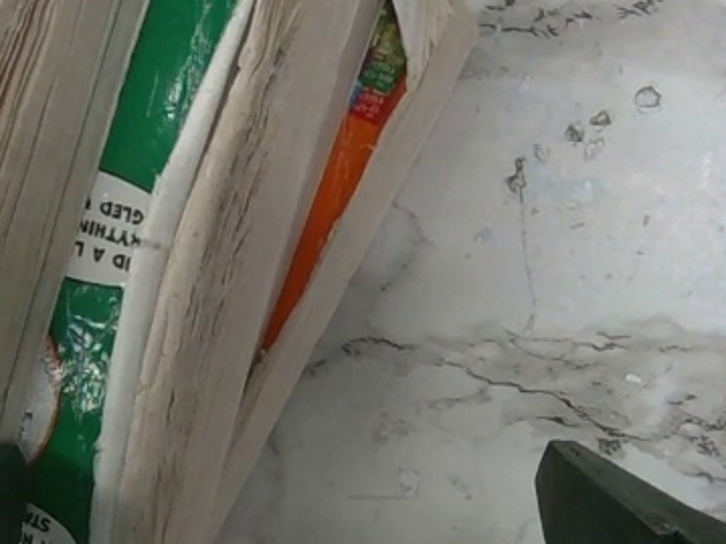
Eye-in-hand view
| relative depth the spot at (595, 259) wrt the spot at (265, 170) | 8 centimetres |
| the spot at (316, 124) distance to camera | 16 centimetres |
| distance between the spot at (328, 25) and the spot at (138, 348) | 6 centimetres |
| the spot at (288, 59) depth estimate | 14 centimetres |
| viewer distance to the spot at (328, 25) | 15 centimetres |
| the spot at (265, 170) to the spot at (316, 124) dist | 2 centimetres |
